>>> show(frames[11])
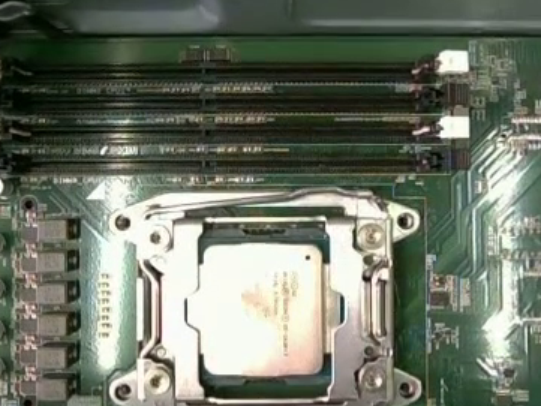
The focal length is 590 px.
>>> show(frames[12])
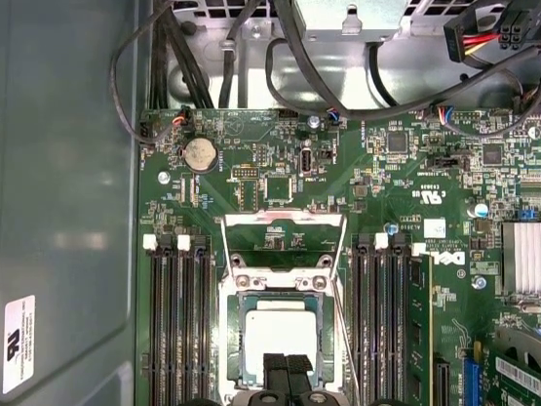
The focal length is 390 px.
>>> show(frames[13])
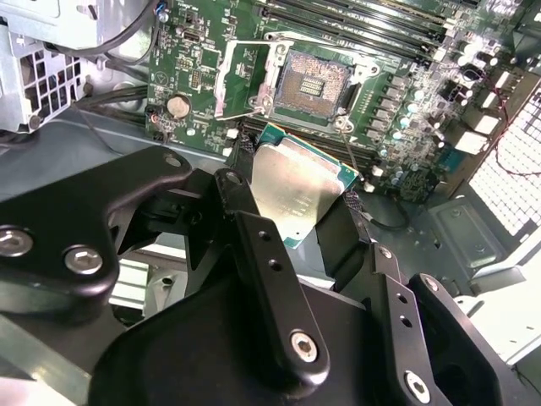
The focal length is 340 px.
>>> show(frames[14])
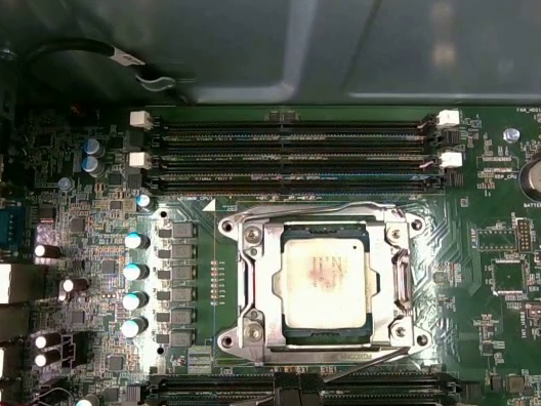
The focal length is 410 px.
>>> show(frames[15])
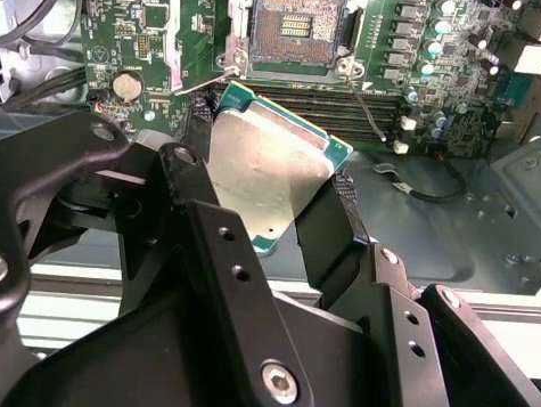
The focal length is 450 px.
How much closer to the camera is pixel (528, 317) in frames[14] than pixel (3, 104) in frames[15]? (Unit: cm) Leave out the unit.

11.6

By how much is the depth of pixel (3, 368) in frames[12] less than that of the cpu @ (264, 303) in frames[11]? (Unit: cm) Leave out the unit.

6.9

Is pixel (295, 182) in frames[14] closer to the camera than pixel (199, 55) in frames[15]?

yes

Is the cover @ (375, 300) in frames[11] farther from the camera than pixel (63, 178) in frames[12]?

yes

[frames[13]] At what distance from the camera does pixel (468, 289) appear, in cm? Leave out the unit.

24.3

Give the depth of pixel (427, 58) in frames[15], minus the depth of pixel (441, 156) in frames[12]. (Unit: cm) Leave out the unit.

7.2

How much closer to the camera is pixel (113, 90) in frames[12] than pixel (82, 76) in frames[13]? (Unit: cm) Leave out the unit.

10.3

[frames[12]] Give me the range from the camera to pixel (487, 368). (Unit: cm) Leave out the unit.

21.5

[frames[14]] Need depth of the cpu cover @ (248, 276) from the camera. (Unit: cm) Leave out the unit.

19.5

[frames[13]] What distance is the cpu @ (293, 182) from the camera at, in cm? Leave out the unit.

14.5

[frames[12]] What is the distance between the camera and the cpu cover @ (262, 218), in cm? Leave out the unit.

23.9

